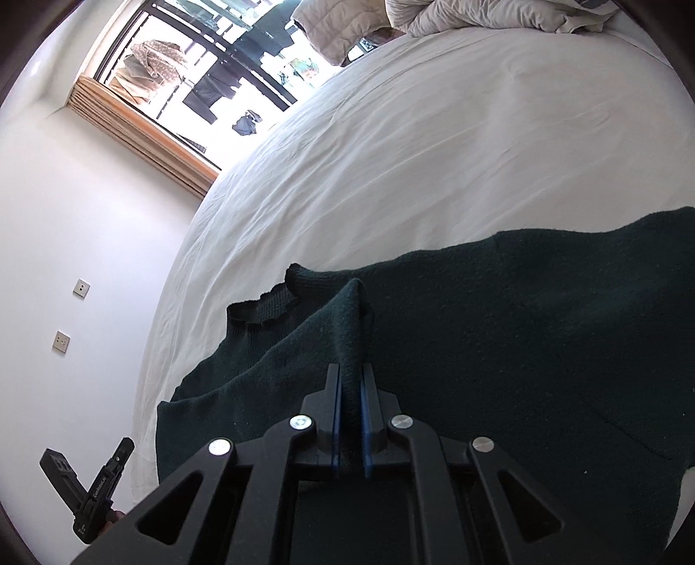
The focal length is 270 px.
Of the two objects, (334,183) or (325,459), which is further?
(334,183)

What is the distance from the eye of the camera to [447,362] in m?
0.131

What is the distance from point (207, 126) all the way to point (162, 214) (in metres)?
2.088

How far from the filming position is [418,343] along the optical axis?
0.482 feet

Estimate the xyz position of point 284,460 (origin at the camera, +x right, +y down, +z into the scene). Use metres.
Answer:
(-0.017, 0.042, 0.062)

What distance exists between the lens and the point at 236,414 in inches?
7.76

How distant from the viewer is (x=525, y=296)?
117mm

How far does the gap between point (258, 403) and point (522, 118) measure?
358mm

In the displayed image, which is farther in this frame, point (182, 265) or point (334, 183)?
point (182, 265)

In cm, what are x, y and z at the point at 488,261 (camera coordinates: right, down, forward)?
(8.1, -2.4, 13.9)

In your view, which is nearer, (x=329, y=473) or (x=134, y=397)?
(x=329, y=473)

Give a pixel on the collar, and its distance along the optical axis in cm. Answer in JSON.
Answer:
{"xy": [265, 307], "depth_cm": 26.0}

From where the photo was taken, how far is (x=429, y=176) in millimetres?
221

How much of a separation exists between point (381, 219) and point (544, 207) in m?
0.142

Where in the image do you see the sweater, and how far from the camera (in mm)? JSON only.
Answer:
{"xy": [521, 330], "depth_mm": 111}

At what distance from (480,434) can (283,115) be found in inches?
55.31

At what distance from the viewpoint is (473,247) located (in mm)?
150

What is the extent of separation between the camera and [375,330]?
169mm

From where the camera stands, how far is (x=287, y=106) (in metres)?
1.859
